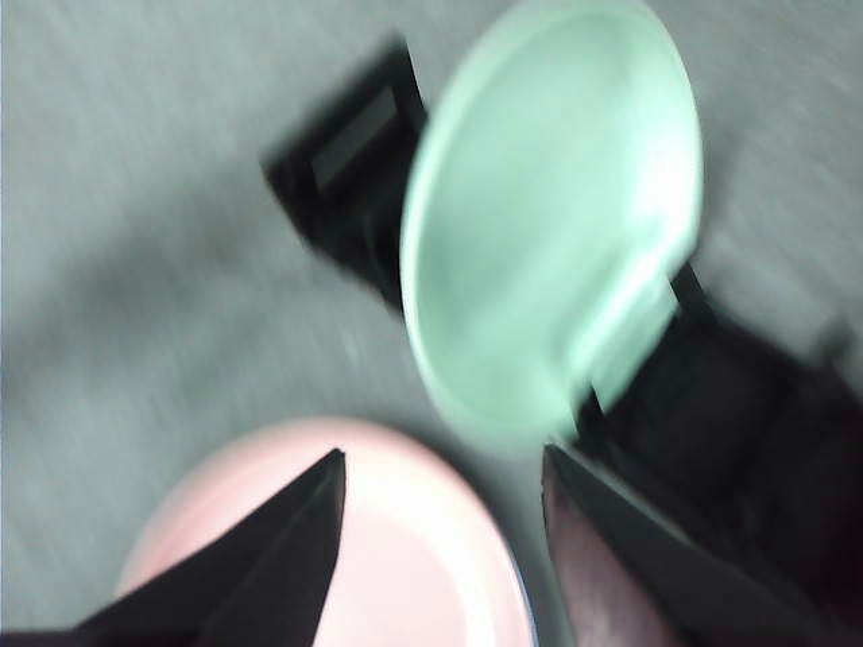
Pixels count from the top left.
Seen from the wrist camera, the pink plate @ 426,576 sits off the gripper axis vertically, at 17 cm down.
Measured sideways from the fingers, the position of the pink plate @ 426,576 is 1 cm to the left.
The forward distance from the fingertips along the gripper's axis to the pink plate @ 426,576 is 15 cm.
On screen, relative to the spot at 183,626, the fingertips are higher.
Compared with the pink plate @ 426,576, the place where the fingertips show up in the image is higher.
